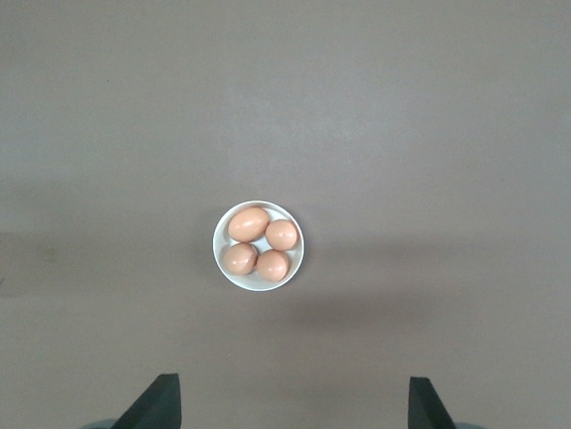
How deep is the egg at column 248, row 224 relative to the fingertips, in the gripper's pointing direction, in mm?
around 356 millimeters
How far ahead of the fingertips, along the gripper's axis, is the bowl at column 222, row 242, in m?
around 0.370 meters
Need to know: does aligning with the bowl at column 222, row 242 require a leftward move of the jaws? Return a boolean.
true
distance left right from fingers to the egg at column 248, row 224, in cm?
left: 8.5 centimeters
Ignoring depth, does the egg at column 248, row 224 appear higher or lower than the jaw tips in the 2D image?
higher
